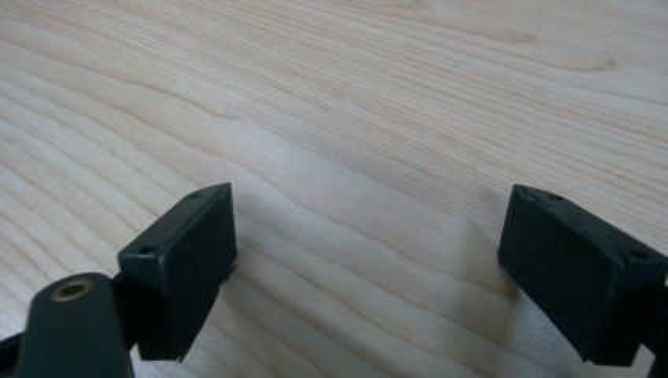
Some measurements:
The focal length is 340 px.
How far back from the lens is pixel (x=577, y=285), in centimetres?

~6.4 centimetres

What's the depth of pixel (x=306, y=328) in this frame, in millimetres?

~93 millimetres

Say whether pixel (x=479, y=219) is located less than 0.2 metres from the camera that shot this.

Yes

